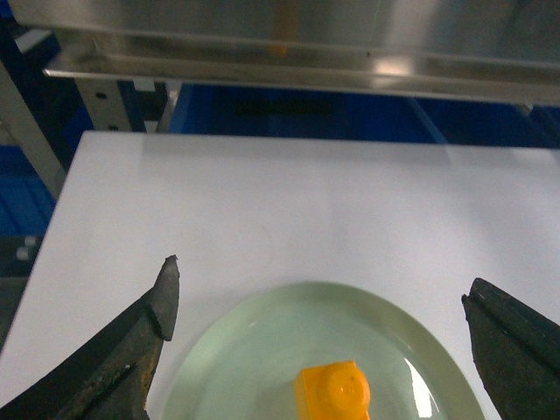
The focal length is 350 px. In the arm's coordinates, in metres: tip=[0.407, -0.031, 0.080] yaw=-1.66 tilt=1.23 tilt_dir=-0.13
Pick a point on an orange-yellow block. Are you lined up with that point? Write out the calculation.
Orange-yellow block: at (331, 391)
Going straight down, the gripper lands at: (281, 405)
Offset right in the image ≈ 0.020 m
Offset up in the image ≈ -0.005 m (measured in the arm's xy plane; from this camera angle, the point appears above the landing spot)
Image right, in the arm's axes = (cos(yaw), sin(yaw)) = (cos(-1.66), sin(-1.66)) = (-0.089, -0.996)
Image up, in the arm's axes = (-sin(yaw), cos(yaw)) = (0.996, -0.089)
Move = offset right · image right + offset up · image up = 0.020 · (-0.089, -0.996) + (-0.005) · (0.996, -0.089) = (-0.007, -0.019) m
Goal = tip + move = (0.407, -0.031) + (-0.007, -0.019) = (0.400, -0.050) m
Length of the move = √((-0.007)² + (-0.019)²) = 0.02025 m
Lined up (within 0.02 m)? 0.02025 ≥ 0.02, so no
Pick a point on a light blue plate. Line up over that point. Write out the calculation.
Light blue plate: at (238, 374)
Going straight down, the gripper lands at: (281, 405)
Offset right in the image ≈ -0.026 m
Offset up in the image ≈ 0.017 m
Image right, in the arm's axes = (cos(yaw), sin(yaw)) = (cos(-1.66), sin(-1.66)) = (-0.089, -0.996)
Image up, in the arm's axes = (-sin(yaw), cos(yaw)) = (0.996, -0.089)
Move = offset right · image right + offset up · image up = -0.026 · (-0.089, -0.996) + 0.017 · (0.996, -0.089) = (0.019, 0.024) m
Goal = tip + move = (0.407, -0.031) + (0.019, 0.024) = (0.426, -0.007) m
Length of the move = √(0.019² + 0.024²) = 0.031 m
Lined up to begin with (within 0.02 m)? 0.031 ≥ 0.02, so no
